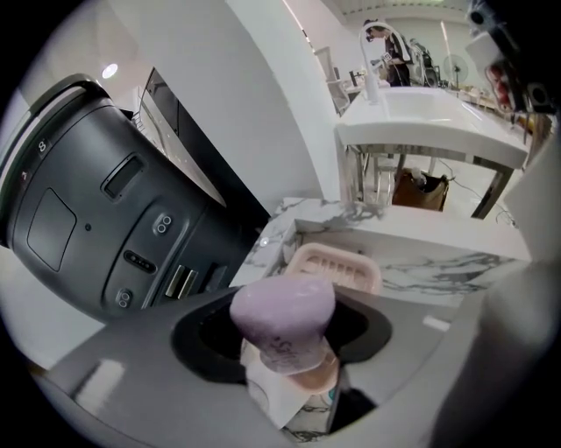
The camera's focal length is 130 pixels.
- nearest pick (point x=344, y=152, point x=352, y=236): point x=352, y=236
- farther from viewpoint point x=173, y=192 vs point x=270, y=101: point x=173, y=192
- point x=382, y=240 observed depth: 9.4 centimeters
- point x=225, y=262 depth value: 43.5 centimeters
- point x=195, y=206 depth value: 35.8 centimeters
